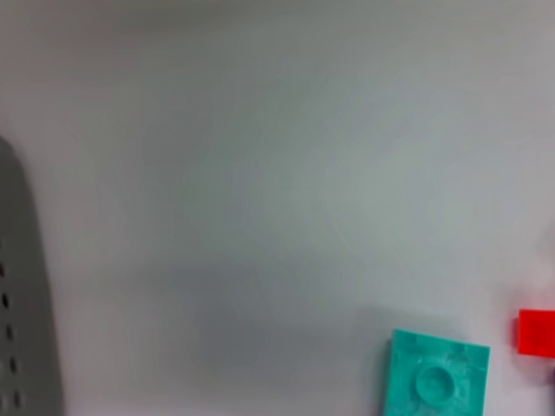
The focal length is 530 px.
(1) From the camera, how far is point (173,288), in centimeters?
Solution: 20.2 cm
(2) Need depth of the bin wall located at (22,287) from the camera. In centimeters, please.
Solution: 18.0 cm
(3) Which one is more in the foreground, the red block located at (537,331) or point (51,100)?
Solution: The red block located at (537,331)
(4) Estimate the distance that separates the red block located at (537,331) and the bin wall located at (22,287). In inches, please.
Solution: 6.9 in
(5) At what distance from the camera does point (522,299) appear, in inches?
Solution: 7.6 in
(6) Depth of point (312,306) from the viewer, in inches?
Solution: 7.8 in
